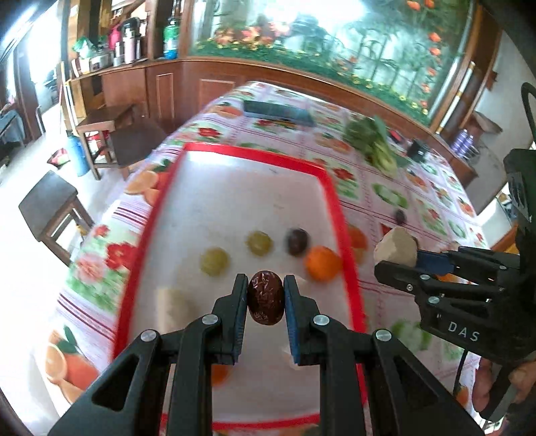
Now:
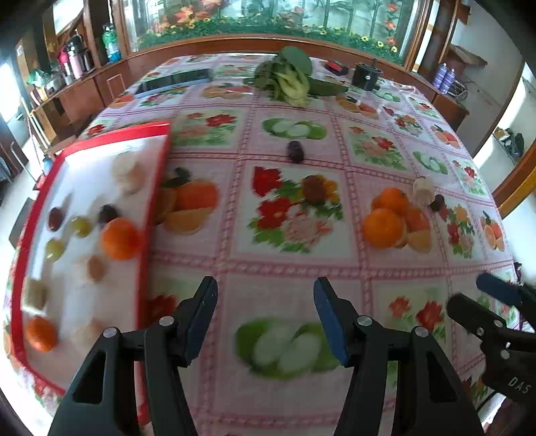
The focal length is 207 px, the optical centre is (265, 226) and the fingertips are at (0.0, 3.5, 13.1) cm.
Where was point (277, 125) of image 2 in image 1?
[383, 192]
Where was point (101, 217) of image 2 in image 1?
[289, 239]
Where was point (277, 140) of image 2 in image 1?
[385, 203]
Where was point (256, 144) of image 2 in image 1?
[375, 204]
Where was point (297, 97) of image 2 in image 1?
[390, 169]
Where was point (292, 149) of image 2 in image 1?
[401, 216]
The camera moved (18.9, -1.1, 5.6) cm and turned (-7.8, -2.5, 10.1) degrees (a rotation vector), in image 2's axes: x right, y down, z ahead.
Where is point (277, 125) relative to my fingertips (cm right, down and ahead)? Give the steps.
Same point in image 1: (383, 192)
Lens distortion: too large to triangulate
Depth by eye ≈ 24.9 cm
Right of the camera ≈ 1.6 cm
Down from the camera ≈ -13.3 cm
Offset = (right, down, depth) − fingertips = (1.6, -13.3, 24.9) − (0.0, 3.5, 13.1) = (1.6, -16.8, 11.8) cm
Is that point where the fingertips would close? no
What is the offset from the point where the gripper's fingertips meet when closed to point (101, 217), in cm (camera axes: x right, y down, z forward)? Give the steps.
Same point in image 1: (289, 239)
Lens distortion: too large to triangulate
Depth by eye ≈ 14.5 cm
Right of the camera ≈ -15.0 cm
Down from the camera ≈ -0.8 cm
Offset = (right, down, depth) − fingertips = (-15.0, -0.8, 14.5) − (0.0, 3.5, 13.1) = (-15.0, -4.3, 1.4) cm
Is that point where the fingertips would close? no
